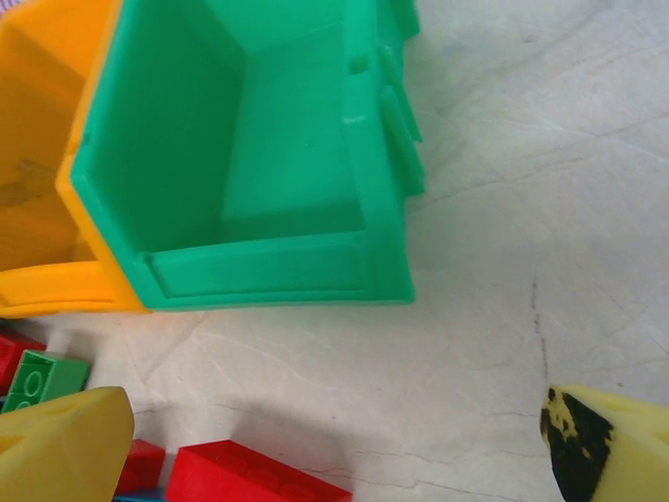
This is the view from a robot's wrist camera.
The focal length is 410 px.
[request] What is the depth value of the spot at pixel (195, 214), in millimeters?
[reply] around 202 millimeters
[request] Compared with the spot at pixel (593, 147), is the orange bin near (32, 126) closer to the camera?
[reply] no
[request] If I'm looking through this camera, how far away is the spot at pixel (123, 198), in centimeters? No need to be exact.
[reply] around 16 centimeters
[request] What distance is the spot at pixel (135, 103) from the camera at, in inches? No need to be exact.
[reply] around 7 inches
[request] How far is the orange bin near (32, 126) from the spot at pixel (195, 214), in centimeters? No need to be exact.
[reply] around 14 centimeters
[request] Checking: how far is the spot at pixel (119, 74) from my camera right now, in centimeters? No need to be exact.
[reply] around 17 centimeters
